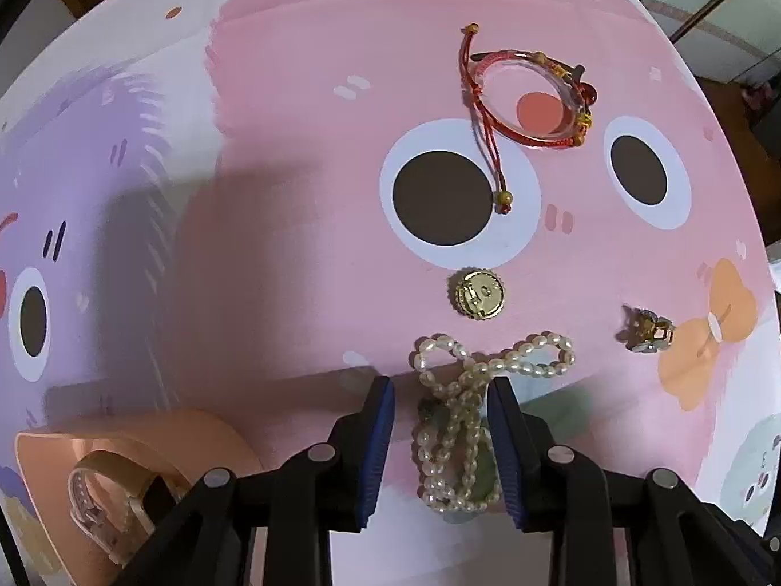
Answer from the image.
* **the round gold pendant grasp width:** 0.020 meters
* **the round gold pendant depth value:** 0.134 meters
